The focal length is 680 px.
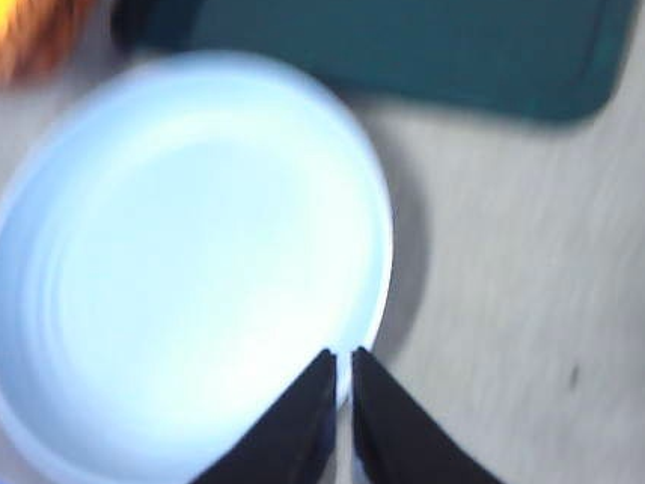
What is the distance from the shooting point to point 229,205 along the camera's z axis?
0.32 metres

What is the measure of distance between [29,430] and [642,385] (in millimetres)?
249

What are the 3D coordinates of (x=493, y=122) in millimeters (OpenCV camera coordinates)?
(76, -53, 297)

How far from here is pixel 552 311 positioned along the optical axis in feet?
0.89

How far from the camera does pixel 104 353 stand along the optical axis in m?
0.32

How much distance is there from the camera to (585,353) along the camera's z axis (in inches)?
10.34

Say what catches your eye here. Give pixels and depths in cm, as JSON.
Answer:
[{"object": "plate", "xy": [186, 275], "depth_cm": 32.0}]

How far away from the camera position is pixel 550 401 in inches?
10.32

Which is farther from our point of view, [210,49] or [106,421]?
[210,49]

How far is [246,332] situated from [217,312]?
0.67 inches

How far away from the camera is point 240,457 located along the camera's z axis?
0.08m

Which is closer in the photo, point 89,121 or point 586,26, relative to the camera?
point 586,26

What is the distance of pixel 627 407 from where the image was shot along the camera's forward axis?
0.25 metres

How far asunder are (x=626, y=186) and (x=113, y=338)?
0.24 m

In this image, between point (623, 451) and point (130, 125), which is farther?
point (130, 125)

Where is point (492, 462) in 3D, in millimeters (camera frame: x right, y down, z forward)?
(65, 84, 263)

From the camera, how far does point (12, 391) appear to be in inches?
12.23

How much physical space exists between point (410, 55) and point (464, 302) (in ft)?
0.39
